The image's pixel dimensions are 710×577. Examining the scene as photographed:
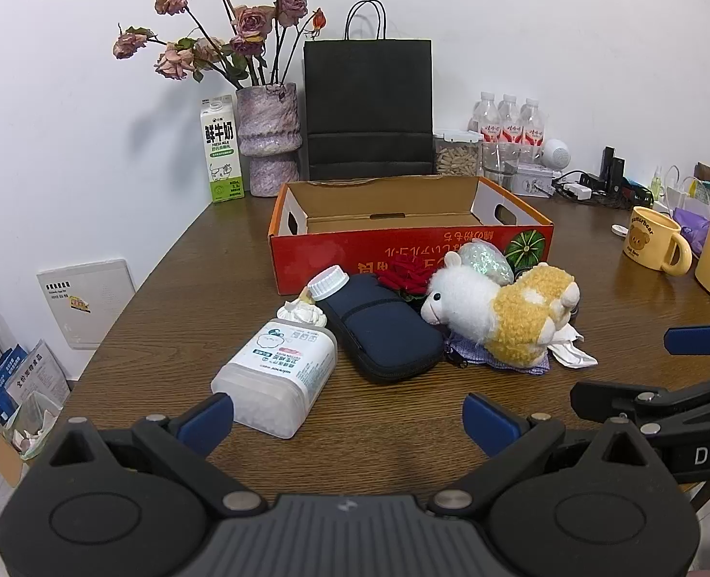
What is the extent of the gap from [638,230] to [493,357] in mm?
402

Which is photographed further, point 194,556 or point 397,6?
point 397,6

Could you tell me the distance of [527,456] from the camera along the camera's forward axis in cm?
7.1

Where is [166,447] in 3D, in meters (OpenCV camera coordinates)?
(-0.046, 0.038, 0.073)

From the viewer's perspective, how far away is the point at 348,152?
0.699m

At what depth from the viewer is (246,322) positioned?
35.9 cm

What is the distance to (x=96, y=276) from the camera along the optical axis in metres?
0.911

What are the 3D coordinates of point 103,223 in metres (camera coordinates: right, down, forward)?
(-0.717, -0.195, 0.838)

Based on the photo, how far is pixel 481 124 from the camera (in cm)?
73.6

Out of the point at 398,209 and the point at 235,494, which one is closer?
the point at 235,494

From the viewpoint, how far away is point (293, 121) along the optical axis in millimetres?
677

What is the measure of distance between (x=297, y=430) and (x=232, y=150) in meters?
0.642

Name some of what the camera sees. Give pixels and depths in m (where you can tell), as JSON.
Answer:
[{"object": "open red cardboard box", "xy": [400, 254]}, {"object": "brown wooden table", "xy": [168, 293], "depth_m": 0.417}]

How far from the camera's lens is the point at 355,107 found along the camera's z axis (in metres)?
0.655

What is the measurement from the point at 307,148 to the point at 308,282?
0.487 m

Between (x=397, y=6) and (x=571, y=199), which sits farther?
(x=571, y=199)

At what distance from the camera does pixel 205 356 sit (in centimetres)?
31.4

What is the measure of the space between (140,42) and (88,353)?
43.30 inches
